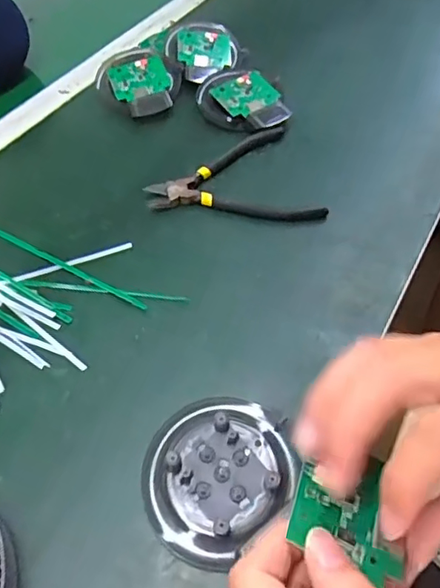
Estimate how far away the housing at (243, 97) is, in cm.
55.2
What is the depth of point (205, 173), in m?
0.48
